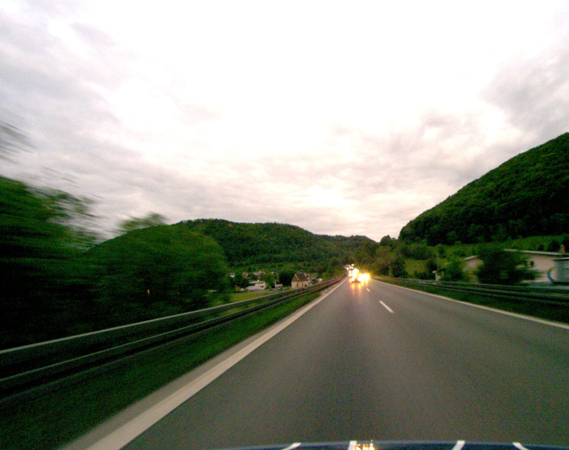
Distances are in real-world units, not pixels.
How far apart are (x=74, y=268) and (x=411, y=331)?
12.2m

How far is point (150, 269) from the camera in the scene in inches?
788

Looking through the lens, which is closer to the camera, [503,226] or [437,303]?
[437,303]

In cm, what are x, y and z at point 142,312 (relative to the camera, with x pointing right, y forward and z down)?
(-740, 1854, 480)

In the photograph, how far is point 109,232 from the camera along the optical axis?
22595 mm

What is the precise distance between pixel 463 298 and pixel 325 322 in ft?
31.0

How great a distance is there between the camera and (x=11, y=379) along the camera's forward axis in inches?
153

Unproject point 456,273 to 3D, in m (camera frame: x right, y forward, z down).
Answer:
(15.62, 26.35, 4.22)

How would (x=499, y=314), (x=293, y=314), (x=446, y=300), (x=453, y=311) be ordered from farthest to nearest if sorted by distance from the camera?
(x=446, y=300), (x=293, y=314), (x=453, y=311), (x=499, y=314)

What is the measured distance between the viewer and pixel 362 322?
1112cm

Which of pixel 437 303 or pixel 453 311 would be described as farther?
pixel 437 303

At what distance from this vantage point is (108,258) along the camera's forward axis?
76.0 ft

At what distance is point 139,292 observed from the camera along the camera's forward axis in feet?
79.4

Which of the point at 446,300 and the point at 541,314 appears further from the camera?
the point at 446,300

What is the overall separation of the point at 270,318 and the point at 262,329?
5.83 feet

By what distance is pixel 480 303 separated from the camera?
13428 millimetres

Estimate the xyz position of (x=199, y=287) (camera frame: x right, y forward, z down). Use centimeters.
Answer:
(-571, 2355, 450)

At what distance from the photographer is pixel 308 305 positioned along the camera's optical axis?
19.2m

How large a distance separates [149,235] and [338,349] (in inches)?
679

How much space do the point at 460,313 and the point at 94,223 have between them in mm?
22303

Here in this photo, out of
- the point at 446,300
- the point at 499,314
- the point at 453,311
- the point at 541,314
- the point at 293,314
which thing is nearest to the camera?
the point at 541,314

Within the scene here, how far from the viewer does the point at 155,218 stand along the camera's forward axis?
900 inches

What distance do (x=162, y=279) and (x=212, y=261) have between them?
10.4 feet
